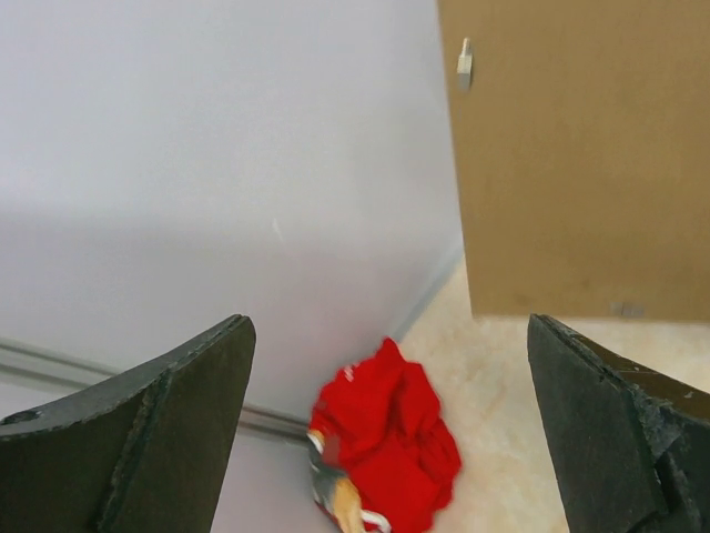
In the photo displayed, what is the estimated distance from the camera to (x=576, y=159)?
0.27 meters

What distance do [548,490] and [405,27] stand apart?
0.53 m

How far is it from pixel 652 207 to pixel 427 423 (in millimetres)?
389

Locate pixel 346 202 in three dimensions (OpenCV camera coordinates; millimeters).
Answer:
(-9, -81, 615)

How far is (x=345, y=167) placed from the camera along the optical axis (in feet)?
1.94

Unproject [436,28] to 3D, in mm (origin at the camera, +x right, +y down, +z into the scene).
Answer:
(97, -282, 559)

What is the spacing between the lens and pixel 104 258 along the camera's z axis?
528 millimetres

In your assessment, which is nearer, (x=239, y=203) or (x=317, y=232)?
(x=239, y=203)

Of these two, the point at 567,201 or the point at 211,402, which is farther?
the point at 567,201

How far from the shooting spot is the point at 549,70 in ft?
0.81

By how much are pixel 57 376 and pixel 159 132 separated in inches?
11.18

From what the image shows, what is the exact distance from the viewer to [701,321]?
29.6cm

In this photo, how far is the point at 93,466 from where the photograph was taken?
0.07 m

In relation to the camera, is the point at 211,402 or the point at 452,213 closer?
the point at 211,402

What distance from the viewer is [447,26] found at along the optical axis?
254 mm

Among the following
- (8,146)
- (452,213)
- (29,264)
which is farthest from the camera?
(452,213)

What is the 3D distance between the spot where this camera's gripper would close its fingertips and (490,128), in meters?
0.18

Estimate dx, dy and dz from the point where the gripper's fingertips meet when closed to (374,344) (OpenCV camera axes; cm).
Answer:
(2.0, 10.1, 58.9)

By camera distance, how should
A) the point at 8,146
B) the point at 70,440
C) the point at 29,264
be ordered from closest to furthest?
the point at 70,440 < the point at 8,146 < the point at 29,264

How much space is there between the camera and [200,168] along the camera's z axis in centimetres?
52.7

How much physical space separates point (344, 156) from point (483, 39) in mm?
344

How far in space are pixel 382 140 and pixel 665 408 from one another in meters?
0.55

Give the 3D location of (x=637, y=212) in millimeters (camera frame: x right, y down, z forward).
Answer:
(168, -32, 272)

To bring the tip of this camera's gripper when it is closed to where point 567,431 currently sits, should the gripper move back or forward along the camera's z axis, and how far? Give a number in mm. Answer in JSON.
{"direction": "back", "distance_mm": 35}

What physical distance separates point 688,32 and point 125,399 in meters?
0.28

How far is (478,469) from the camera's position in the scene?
54.1 cm

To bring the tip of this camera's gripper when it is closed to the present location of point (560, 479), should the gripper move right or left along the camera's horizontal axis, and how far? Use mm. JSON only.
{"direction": "right", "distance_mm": 42}
